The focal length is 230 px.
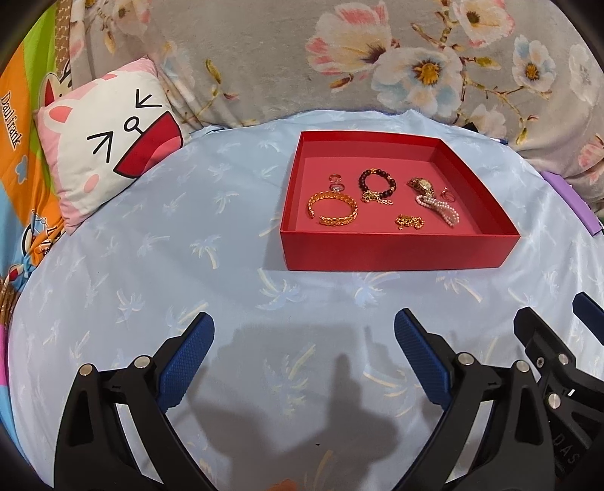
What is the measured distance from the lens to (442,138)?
0.38 m

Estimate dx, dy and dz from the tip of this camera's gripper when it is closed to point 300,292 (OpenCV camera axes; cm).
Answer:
(-0.1, 0.6, 6.7)

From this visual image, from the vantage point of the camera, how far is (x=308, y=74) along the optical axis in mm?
407

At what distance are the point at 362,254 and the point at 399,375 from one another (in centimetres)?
10.3

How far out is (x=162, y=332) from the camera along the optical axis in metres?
0.17

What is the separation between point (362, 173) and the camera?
329 mm

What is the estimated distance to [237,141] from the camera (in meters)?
0.42

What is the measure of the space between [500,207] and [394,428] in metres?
0.24

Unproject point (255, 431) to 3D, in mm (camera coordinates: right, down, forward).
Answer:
(-32, 125, 117)

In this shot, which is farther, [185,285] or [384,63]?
[384,63]

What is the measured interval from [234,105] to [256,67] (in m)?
0.12

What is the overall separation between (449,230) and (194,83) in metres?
0.60

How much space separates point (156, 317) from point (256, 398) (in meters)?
0.12

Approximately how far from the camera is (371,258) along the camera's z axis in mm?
193

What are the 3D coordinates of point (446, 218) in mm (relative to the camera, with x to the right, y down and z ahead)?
(175, -33, 243)

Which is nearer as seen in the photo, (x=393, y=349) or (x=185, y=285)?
(x=393, y=349)

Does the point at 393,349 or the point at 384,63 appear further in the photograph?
the point at 384,63

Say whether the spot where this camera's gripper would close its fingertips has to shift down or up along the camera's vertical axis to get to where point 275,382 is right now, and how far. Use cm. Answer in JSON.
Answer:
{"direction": "down", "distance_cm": 6.2}

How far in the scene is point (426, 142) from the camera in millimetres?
326

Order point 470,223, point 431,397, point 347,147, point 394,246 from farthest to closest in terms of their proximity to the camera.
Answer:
point 347,147 > point 470,223 > point 394,246 > point 431,397

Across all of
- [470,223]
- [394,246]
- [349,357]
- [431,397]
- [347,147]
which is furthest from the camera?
[347,147]

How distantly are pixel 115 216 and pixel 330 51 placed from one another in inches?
20.66

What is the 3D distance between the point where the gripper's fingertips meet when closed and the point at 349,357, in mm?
63

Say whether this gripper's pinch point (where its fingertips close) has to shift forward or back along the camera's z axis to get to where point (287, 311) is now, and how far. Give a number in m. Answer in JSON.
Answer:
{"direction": "forward", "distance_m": 0.054}

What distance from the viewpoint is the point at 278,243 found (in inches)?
9.47

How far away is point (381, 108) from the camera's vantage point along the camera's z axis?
0.46 m

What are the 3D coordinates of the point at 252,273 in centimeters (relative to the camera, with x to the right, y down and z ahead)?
(-4.7, 2.7, 21.6)
